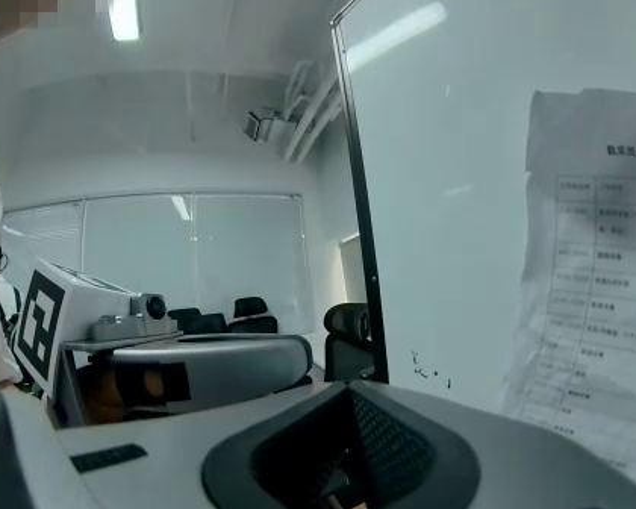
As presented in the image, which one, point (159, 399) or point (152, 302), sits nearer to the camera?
point (159, 399)

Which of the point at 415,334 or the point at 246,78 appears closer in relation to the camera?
the point at 415,334

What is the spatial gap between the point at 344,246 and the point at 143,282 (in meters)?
2.160

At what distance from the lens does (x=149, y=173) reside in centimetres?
221.1

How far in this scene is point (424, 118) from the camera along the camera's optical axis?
0.630ft

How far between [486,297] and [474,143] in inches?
5.01

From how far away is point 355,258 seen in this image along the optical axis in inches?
95.98

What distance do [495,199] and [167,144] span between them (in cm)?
312.2

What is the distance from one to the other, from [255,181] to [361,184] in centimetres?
258.6

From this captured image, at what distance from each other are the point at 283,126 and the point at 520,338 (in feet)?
9.525

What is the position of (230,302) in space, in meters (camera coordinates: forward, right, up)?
(2.268, -0.898, -0.476)

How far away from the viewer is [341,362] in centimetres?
106.9

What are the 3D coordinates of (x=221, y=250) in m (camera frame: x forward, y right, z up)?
(2.345, -1.007, 0.048)

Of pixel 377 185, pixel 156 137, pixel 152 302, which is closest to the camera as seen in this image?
pixel 152 302

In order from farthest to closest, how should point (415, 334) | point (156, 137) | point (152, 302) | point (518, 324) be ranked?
point (156, 137) > point (415, 334) > point (152, 302) > point (518, 324)

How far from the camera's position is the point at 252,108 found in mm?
2705

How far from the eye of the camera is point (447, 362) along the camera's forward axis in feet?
0.568

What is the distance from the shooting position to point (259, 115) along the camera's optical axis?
2.463m

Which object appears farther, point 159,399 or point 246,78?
point 246,78

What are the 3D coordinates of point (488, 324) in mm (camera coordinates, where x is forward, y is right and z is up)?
(145, 133, -54)

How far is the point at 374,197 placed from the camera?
250mm

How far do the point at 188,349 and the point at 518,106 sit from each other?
0.266 meters

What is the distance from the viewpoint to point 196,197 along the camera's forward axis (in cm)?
235.4
